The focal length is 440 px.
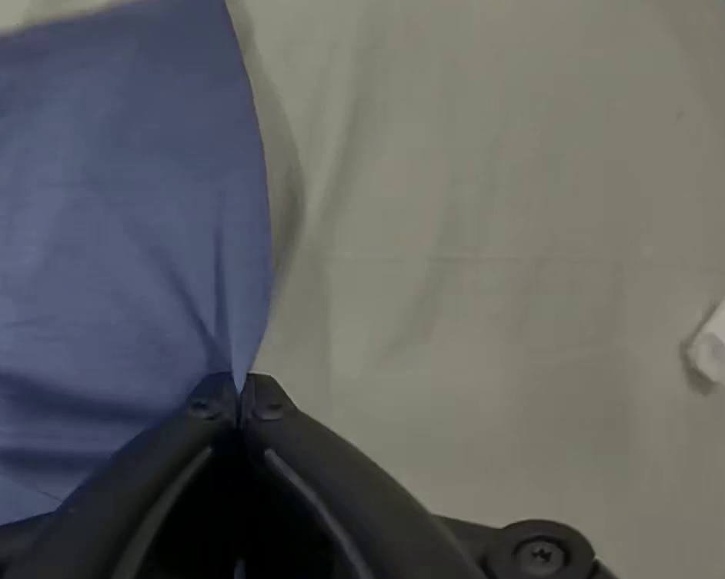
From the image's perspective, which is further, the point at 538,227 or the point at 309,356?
the point at 538,227

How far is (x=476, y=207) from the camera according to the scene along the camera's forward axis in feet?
0.53

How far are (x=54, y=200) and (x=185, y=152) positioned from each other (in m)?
0.07

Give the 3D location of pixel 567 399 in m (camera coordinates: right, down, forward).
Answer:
(0.077, 0.042, 0.154)

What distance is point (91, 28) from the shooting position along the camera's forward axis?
16.8 centimetres

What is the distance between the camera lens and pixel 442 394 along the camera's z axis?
5.59 inches

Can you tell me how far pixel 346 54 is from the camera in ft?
0.53

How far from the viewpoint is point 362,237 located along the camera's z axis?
147mm

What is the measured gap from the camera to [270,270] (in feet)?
0.48

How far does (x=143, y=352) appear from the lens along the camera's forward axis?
15.6 centimetres

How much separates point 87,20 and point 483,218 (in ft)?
0.73

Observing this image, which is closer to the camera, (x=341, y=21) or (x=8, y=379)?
(x=8, y=379)

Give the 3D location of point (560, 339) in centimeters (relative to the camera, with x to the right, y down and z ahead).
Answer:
(7.4, 2.1, 15.7)

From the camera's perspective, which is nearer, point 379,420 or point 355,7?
point 379,420

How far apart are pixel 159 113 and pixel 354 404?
149 millimetres

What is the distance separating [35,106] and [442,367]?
0.21 metres

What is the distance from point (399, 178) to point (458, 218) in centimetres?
2.6

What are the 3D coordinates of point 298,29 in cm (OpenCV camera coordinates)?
(-2.2, -10.8, 16.1)

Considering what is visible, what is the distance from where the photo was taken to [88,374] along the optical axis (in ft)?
0.49

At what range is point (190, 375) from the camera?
6.24 inches

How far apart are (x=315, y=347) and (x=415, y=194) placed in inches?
2.51
